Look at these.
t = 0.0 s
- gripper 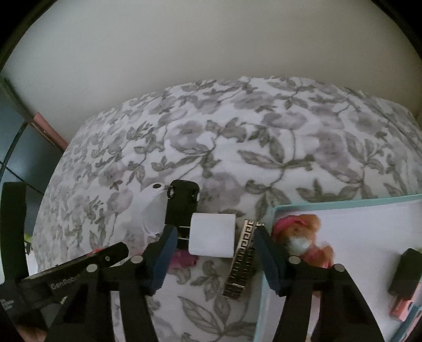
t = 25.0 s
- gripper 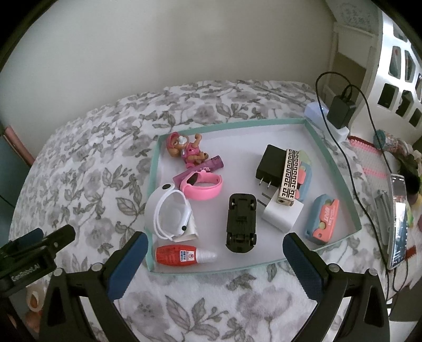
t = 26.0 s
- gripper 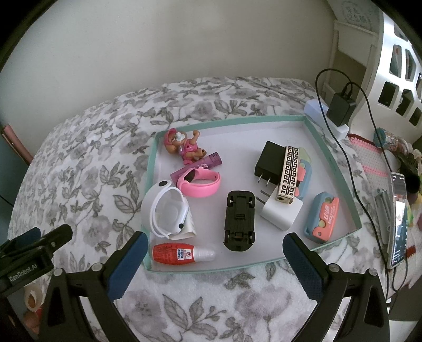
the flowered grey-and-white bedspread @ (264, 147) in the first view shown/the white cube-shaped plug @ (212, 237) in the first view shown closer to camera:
white cube-shaped plug
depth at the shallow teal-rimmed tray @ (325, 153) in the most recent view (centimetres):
22.6
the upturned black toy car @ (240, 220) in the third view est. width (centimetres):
3.4
